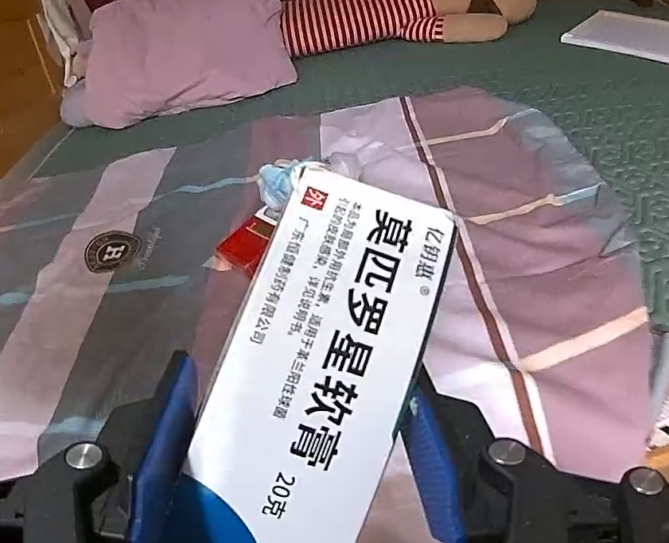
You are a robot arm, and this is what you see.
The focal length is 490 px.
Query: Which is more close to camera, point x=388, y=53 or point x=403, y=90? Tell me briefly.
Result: Closer: point x=403, y=90
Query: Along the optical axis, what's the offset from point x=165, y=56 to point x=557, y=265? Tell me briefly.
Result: Around -55.3 cm, I think.
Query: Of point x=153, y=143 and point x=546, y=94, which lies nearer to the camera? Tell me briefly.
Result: Going with point x=546, y=94.
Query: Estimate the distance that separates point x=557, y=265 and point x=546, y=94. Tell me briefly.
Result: Around 46.9 cm, point to point.
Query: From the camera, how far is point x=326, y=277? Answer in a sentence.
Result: Point x=326, y=277 sits about 10.7 cm away.
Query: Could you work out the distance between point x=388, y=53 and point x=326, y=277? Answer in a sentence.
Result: It comes to 111.0 cm.
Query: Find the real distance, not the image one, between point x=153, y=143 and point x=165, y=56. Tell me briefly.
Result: Around 26.7 cm.
